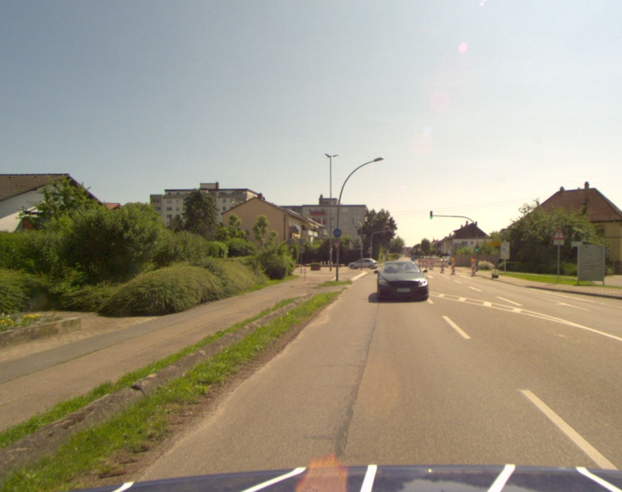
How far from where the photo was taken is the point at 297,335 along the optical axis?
8.93m

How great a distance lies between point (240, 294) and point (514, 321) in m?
12.5

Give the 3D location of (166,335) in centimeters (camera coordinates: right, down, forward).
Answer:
(-333, 216, 1034)

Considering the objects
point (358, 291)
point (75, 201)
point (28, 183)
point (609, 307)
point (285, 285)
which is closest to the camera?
point (609, 307)

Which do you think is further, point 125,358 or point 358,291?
point 358,291

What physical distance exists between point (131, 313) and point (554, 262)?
41.8m

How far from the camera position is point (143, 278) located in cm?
1465

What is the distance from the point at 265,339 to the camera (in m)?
8.06

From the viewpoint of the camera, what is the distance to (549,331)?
27.2ft

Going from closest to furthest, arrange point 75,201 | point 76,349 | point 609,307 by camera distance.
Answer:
point 76,349 → point 609,307 → point 75,201

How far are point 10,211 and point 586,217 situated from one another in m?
52.5

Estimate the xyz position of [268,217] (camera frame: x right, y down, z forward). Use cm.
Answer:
(-573, -419, 6408)

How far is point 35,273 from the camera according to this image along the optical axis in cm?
1952

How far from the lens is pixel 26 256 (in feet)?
62.4

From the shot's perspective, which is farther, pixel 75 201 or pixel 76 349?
pixel 75 201

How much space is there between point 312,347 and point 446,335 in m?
2.82

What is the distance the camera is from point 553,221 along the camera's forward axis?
143 feet

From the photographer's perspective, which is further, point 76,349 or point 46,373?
point 76,349

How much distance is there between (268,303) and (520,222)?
41541mm

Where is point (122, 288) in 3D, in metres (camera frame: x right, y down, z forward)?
(-5.88, 1.41, 14.27)

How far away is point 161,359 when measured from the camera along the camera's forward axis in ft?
26.1

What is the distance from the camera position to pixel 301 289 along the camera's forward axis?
70.8 ft

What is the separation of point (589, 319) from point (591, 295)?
326 inches
